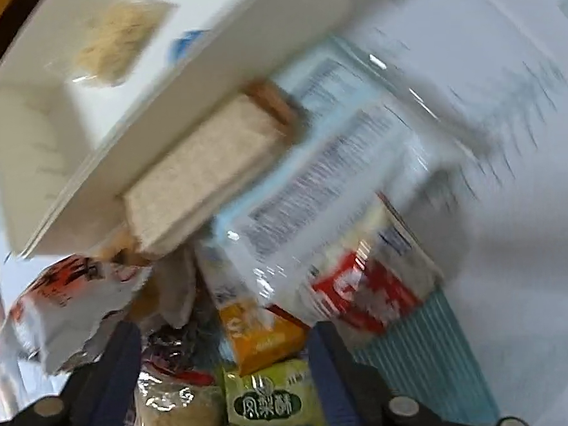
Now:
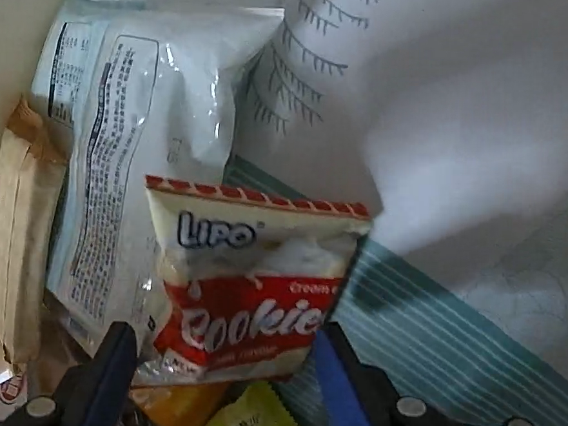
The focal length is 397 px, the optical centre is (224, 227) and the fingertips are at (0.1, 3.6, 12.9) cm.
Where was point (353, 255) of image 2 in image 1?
[431, 292]
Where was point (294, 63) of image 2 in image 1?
[454, 181]
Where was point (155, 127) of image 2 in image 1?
[379, 171]
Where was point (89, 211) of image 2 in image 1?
[297, 187]
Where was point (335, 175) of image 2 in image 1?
[443, 249]
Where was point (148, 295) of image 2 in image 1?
[315, 255]
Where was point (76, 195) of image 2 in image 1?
[291, 171]
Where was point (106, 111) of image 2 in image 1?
[349, 140]
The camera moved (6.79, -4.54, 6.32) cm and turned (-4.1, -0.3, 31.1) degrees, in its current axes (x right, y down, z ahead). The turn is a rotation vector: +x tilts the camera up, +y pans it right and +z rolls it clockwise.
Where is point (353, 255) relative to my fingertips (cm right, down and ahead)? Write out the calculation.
Same point in image 1: (431, 292)
Lens distortion: too large to triangulate
Estimated depth ≈ 12.7 cm
Right of the camera ≈ 4.3 cm
Down from the camera ≈ 0.9 cm
From the fingertips = (right, down, depth) - fingertips = (4.3, 0.9, 12.7) - (0.1, 3.6, 12.9) = (4.2, -2.7, -0.2) cm
Between the fingers? no
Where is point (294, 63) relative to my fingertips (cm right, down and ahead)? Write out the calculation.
Same point in image 1: (454, 181)
Lens distortion: too large to triangulate
Estimated depth ≈ 12.2 cm
Right of the camera ≈ 2.3 cm
Down from the camera ≈ -5.4 cm
From the fingertips = (right, down, depth) - fingertips = (2.3, -5.4, 12.2) - (0.1, 3.6, 12.9) = (2.2, -9.0, -0.7) cm
Between the fingers? no
